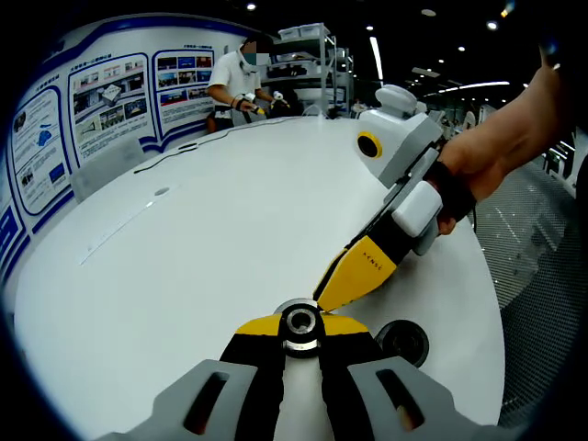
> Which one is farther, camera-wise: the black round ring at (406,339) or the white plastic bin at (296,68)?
the white plastic bin
